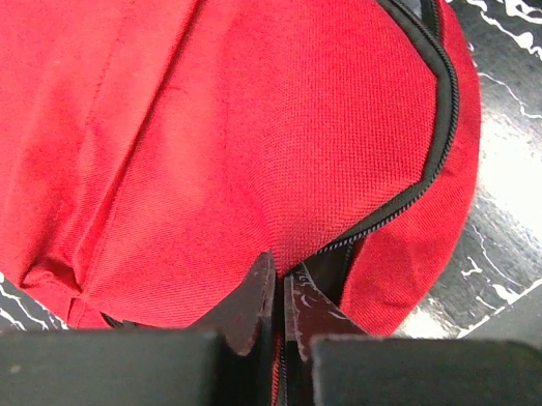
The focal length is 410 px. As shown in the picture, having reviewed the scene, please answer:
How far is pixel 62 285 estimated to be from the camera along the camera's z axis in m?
0.239

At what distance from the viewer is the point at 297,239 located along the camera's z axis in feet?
0.466

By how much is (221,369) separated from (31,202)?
22.6 cm

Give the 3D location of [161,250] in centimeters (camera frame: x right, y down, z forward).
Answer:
(-5.6, 2.4, 20.7)

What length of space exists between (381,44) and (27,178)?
0.641 feet

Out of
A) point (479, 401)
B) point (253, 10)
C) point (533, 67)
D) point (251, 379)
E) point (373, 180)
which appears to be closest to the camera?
point (479, 401)

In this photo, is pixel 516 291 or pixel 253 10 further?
pixel 516 291

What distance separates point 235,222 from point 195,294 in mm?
42

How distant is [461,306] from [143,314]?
0.178 metres

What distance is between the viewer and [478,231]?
0.221 m

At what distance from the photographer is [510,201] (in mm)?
213

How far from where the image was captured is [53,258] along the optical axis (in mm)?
243

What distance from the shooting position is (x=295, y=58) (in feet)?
0.525

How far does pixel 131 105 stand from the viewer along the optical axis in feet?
0.692

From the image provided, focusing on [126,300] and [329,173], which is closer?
[329,173]

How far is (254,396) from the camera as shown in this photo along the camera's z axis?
0.211 feet

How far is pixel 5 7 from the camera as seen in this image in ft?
0.756

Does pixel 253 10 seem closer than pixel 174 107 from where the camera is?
Yes

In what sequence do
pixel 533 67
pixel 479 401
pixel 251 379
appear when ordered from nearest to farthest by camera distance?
1. pixel 479 401
2. pixel 251 379
3. pixel 533 67

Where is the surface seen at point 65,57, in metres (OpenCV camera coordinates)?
(-0.107, -0.076, 0.214)

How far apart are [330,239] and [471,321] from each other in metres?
0.142

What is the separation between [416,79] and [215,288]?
12.4cm

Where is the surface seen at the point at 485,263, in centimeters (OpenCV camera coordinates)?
(12.1, 3.4, 22.2)
